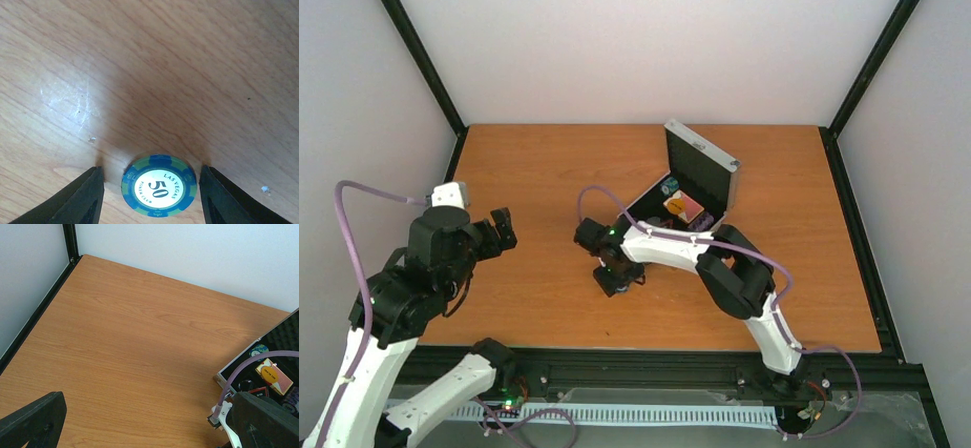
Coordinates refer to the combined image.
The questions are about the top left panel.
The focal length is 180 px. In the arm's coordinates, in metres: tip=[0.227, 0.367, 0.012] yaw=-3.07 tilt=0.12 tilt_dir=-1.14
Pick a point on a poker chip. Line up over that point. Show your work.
Poker chip: pixel (159, 186)
Going straight down, the gripper lands at: (151, 176)
Gap right in the picture ≈ 0.003 m
Gap up in the picture ≈ -0.001 m
Picture right, in the arm's axes = (cos(yaw), sin(yaw)) = (cos(-3.07), sin(-3.07)) = (-0.997, -0.072)
Picture up, in the arm's axes = (-sin(yaw), cos(yaw)) = (0.072, -0.997)
Move = gap right × picture right + gap up × picture up = 0.003 × (-0.997, -0.072) + (-0.001) × (0.072, -0.997) = (-0.003, 0.001) m
Target = tip + move = (0.227, 0.367) + (-0.003, 0.001) = (0.224, 0.368) m
Length of the move = √((-0.003)² + 0.001²) = 0.003 m
Lined up to begin with (within 0.02 m)? 0.003 < 0.02, so yes
